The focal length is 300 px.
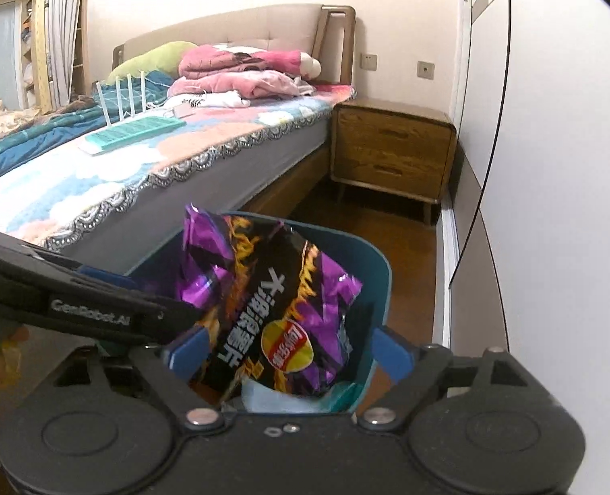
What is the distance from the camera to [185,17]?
4.225 ft

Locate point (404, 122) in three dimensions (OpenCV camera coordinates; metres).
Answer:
(0.375, -0.470, 1.022)

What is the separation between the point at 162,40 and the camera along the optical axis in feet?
4.405

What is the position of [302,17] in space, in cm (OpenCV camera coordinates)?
(0.3, -108.3, 111.0)

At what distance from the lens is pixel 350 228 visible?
1.159 meters

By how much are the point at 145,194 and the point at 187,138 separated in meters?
0.206

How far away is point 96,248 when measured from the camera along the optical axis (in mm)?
338

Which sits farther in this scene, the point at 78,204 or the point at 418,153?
the point at 418,153

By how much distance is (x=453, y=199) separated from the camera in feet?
3.681

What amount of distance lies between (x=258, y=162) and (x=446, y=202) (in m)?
0.843

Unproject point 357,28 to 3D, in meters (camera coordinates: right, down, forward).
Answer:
(0.263, -1.049, 1.144)

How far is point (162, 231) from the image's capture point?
0.468 m

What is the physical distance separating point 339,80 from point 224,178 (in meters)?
0.975

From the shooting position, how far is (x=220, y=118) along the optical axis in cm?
69.5

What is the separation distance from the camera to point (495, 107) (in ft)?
1.726

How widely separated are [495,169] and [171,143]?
0.641 meters

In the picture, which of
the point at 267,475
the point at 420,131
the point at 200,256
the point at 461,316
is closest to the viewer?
the point at 267,475

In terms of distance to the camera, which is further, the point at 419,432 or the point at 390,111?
the point at 390,111

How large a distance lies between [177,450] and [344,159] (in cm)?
123.2

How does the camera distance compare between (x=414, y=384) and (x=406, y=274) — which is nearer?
(x=414, y=384)

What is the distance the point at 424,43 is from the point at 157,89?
49.13 inches

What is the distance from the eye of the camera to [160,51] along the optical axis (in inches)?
47.20

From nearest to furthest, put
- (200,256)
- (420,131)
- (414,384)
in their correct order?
(414,384)
(200,256)
(420,131)
